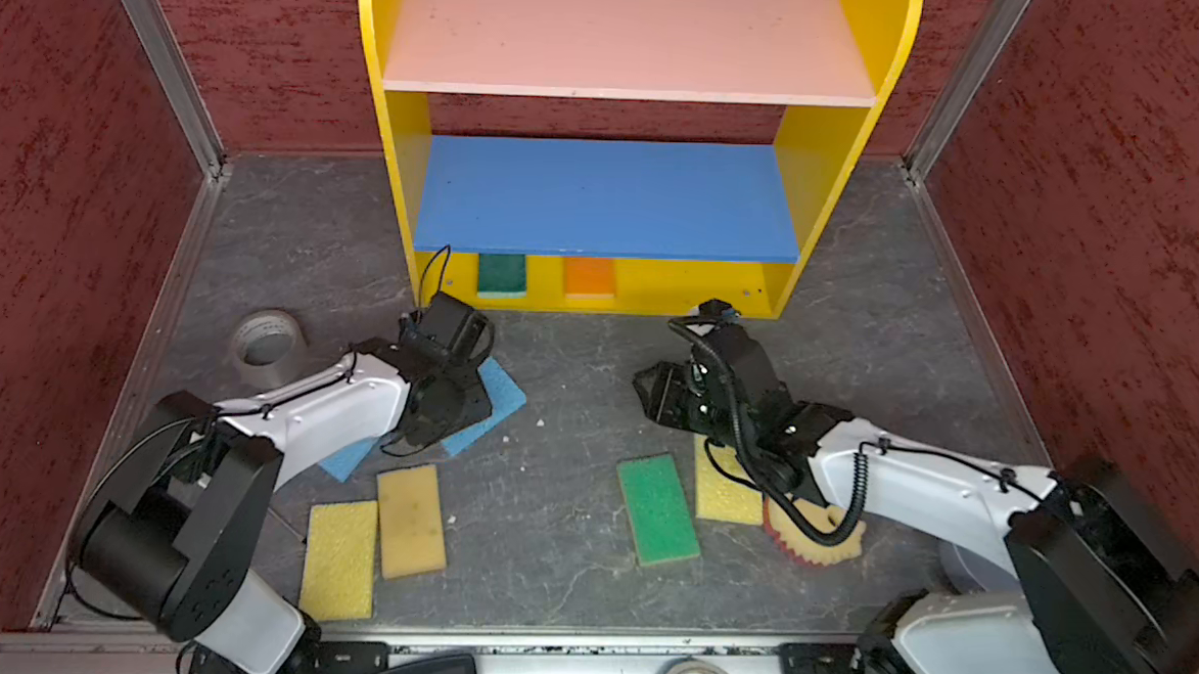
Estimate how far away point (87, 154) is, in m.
0.938
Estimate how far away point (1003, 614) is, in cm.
54.0
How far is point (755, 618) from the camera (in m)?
0.799
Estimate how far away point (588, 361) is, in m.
0.996
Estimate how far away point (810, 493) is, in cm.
64.2
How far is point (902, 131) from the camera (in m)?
1.231
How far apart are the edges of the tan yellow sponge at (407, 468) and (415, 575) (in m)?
0.116
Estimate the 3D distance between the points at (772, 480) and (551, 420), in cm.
35.2
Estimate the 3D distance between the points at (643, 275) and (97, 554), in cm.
76.5
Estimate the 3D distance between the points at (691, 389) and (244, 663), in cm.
48.3
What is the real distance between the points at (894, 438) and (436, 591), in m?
0.508
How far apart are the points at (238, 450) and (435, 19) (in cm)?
50.6
